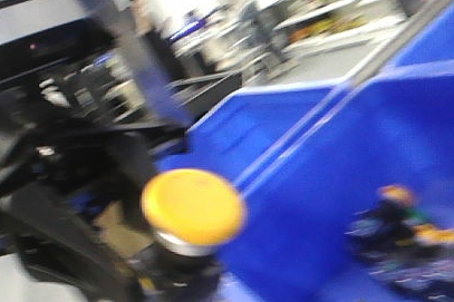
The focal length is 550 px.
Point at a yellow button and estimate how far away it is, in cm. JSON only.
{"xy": [192, 205], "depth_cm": 20.4}
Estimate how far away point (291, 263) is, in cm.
66.6
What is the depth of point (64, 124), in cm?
27.7
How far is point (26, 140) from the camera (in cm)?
26.9
